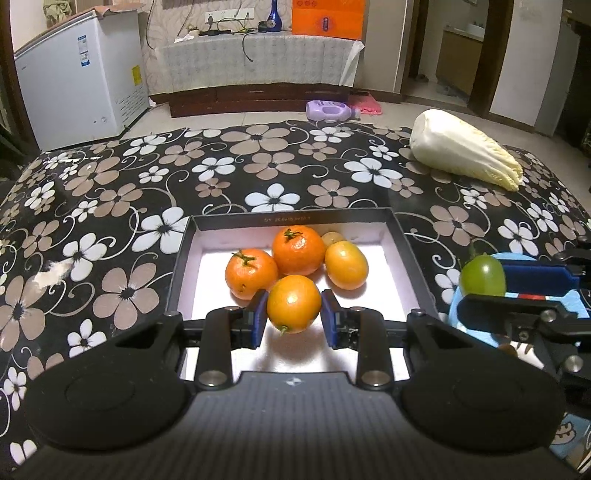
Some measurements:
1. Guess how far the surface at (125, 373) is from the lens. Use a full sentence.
The distance between the lens and the surface at (125, 373) is 0.053m.
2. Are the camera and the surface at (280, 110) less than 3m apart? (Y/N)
Y
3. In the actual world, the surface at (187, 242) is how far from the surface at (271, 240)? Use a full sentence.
Measured point to point, the surface at (187, 242) and the surface at (271, 240) are 0.073m apart.
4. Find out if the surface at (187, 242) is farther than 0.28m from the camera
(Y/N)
N
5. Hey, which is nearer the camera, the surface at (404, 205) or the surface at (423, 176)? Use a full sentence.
In the depth comparison of the surface at (404, 205) and the surface at (423, 176), the closer one is the surface at (404, 205).
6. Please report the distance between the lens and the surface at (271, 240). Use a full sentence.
The camera is separated from the surface at (271, 240) by 0.243m.
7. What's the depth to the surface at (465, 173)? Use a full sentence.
The depth at the surface at (465, 173) is 0.351m.
